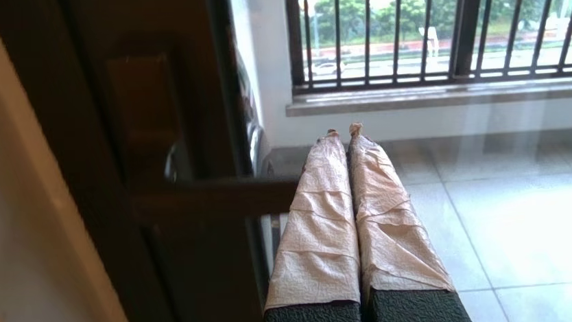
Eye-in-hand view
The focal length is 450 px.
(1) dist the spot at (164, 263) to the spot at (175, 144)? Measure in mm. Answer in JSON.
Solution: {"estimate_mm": 112}
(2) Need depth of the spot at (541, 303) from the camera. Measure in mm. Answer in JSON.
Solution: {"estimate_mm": 1330}
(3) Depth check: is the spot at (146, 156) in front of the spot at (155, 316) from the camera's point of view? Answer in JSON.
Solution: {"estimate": true}
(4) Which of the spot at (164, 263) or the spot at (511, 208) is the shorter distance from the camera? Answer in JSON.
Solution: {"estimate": "spot at (164, 263)"}
